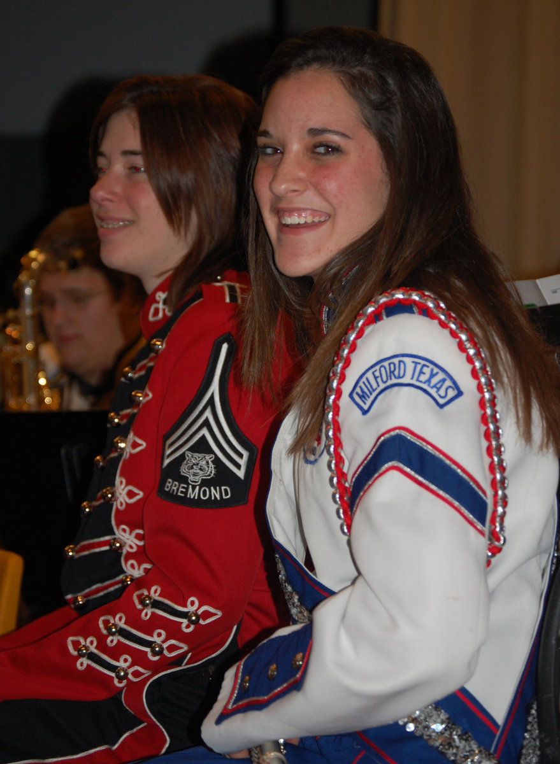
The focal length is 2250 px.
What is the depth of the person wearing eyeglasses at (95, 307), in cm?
356.5
